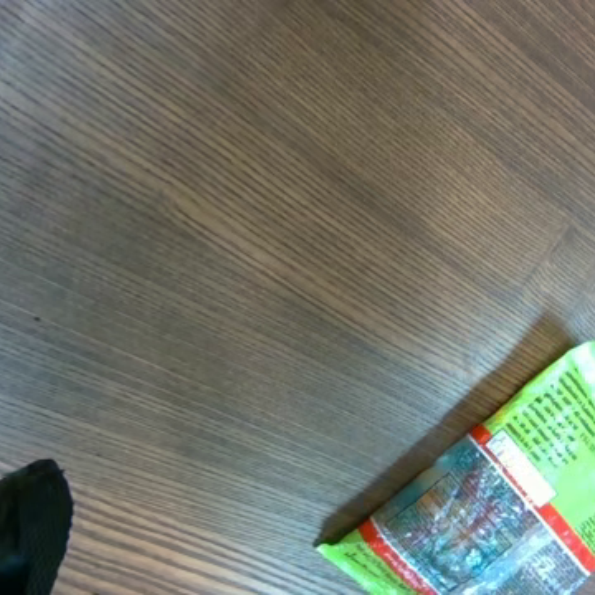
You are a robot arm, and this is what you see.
**Is the green snack packet beyond where the jaws end up after a 20 cm advance along their pointing direction? (yes/no)**
No

**For the next grasp on the green snack packet, shift left or shift right?**
right

**Which direction along the image's vertical axis must the gripper shift to point at the green snack packet?**
down

